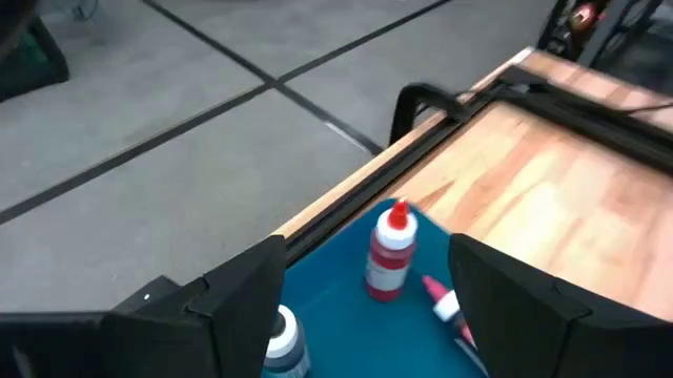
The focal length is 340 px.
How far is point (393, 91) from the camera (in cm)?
200.7
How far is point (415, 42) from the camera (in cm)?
241.3
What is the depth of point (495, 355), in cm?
8.0
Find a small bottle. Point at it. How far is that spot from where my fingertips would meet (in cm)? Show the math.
Where the fingertips would meet: pixel (370, 252), depth ≈ 11.0 cm
Small bottle: pixel (393, 235), depth ≈ 24.2 cm
Ahead = object depth - fingertip depth = 24.2 - 11.0 = 13.2 cm
Right of the fingertips ≈ 2.9 cm
Down from the fingertips ≈ 1.1 cm
Straight-line distance = √(ahead² + right² + down²) = √(13.2² + 2.9² + 1.1²) = 13.6 cm
